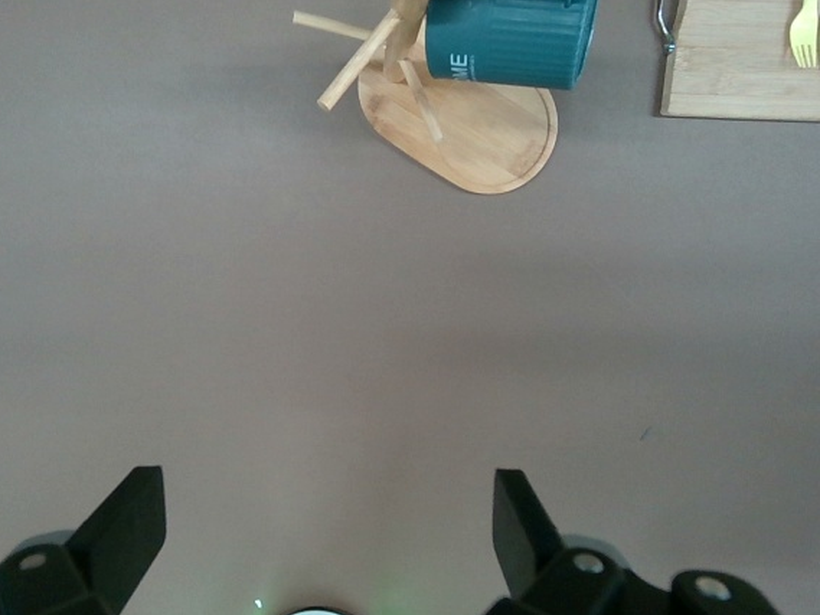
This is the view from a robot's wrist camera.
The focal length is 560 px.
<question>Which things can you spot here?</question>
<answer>Mug, wooden rack, wooden board, pale yellow fork, gripper fingers</answer>
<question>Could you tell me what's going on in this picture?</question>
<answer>A robot gripper's dark fingers reach over a mostly bare grey surface, with a teal mug on a wooden rack and part of a wooden board at the far edge.</answer>
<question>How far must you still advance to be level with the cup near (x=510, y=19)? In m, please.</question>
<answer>0.189</answer>
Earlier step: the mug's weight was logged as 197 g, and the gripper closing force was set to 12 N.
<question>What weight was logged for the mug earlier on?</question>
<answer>The mug's weight was logged as 197 g.</answer>
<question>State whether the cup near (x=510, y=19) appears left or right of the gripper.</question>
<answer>right</answer>
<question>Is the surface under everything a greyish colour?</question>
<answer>Yes, it's grey.</answer>
